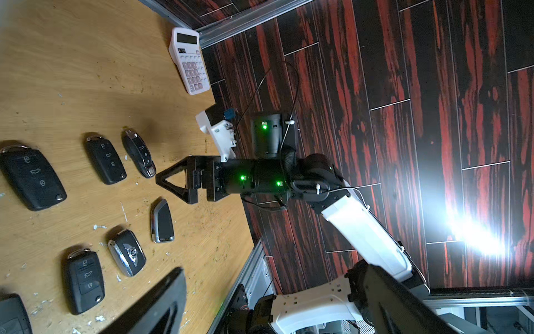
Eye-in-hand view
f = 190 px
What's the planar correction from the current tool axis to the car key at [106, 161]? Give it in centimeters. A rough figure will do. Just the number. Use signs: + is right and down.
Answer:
(-25, 3)
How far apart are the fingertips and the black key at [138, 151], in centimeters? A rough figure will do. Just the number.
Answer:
34
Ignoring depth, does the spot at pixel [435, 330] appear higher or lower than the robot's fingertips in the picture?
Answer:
lower
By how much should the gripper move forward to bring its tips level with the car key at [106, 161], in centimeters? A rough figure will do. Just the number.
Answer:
19
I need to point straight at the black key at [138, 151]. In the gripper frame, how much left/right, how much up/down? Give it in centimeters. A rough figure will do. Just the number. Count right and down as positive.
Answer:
(-24, 3)
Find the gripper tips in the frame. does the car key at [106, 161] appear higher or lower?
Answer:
higher
